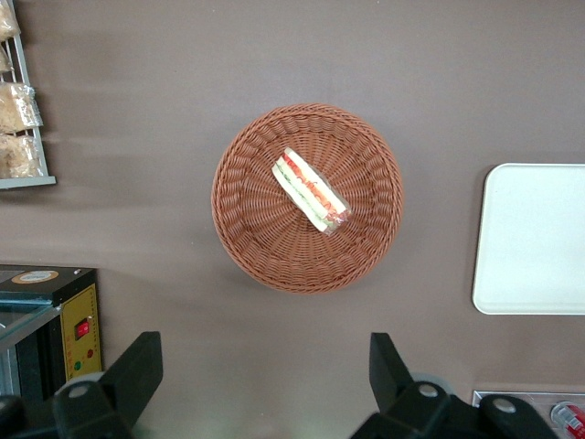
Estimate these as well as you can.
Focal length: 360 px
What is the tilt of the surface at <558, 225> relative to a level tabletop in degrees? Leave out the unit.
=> 0
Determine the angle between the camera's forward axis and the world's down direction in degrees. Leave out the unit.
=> 10
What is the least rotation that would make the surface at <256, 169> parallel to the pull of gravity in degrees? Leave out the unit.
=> 85
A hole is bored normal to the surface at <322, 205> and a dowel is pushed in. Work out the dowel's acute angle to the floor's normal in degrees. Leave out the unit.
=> 38
